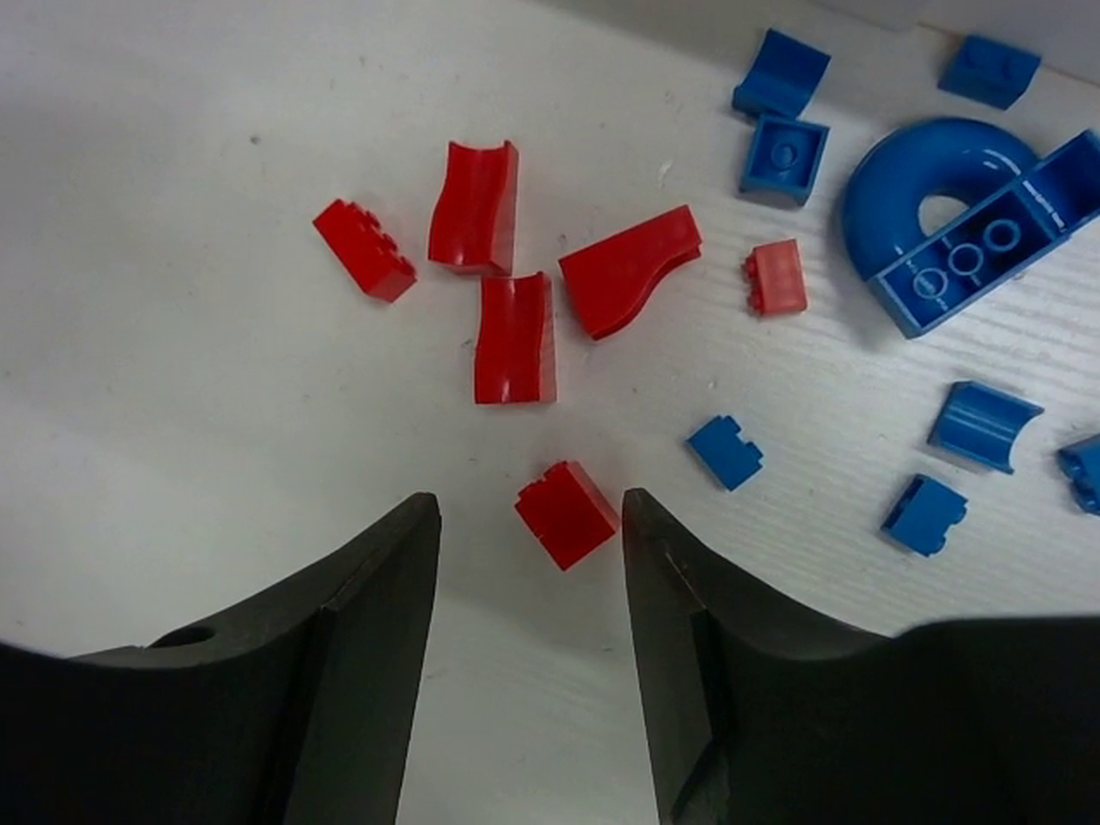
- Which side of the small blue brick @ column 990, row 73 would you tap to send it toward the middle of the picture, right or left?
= right
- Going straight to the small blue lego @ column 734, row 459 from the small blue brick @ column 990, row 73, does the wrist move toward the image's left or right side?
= left
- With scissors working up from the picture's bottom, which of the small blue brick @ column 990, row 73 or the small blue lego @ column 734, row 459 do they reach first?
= the small blue lego
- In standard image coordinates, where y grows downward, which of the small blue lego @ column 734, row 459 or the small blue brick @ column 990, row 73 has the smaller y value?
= the small blue brick
